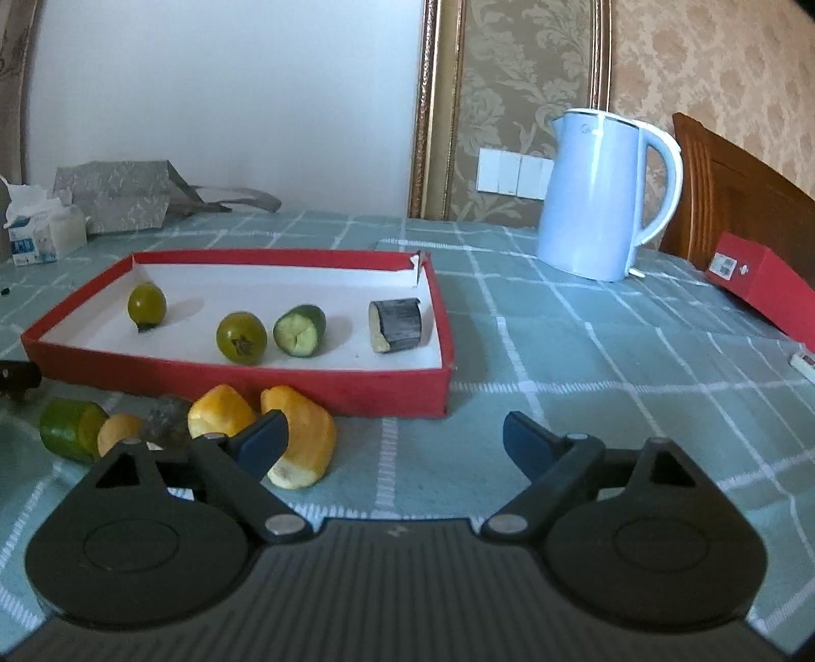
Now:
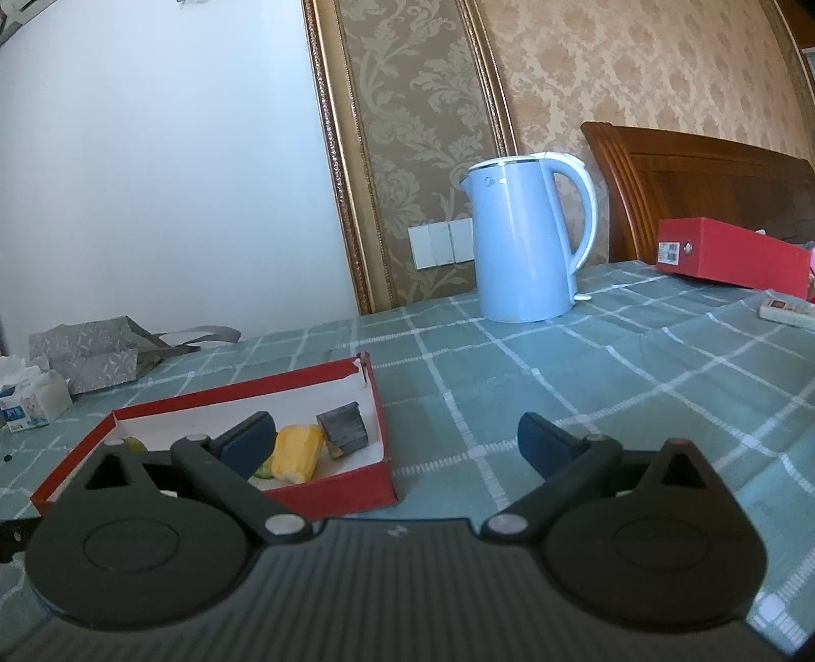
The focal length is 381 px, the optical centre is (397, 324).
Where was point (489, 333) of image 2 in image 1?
[542, 274]
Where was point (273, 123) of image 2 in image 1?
[369, 9]
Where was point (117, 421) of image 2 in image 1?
[136, 265]
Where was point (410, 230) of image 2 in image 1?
[482, 151]
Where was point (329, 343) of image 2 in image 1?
[375, 236]
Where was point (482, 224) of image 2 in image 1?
[563, 168]
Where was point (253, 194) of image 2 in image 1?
[330, 71]
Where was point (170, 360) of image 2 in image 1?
[202, 215]
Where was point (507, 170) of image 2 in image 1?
[604, 125]
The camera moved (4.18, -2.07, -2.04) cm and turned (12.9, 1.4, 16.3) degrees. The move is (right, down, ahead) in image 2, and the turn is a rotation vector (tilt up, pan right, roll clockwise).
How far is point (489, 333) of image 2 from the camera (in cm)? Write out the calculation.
Match in image 1: (542, 274)
Lens distortion: too large to triangulate
Depth by eye ~ 49.2 cm
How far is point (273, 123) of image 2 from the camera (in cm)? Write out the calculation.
Match in image 1: (369, 9)
Lens distortion: too large to triangulate
Depth by eye ~ 75.6 cm
